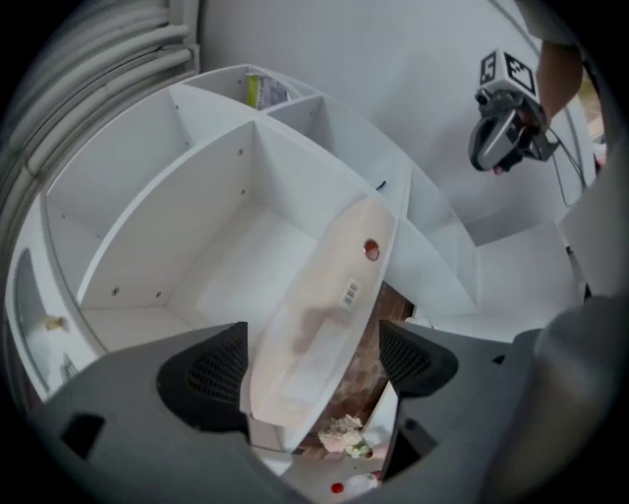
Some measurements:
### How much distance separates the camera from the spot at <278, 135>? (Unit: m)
0.211 m or so.

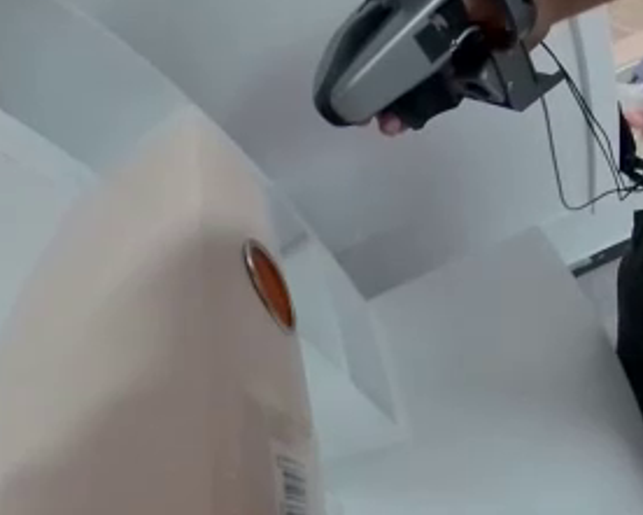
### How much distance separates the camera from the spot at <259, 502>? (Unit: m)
0.060 m or so.

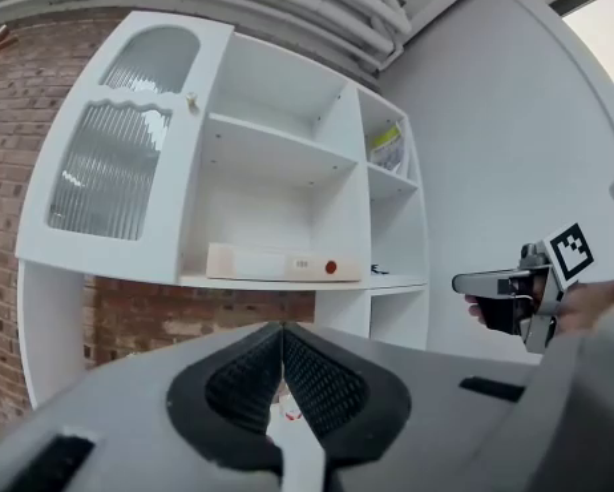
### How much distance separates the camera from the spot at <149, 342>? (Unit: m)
0.469 m or so.

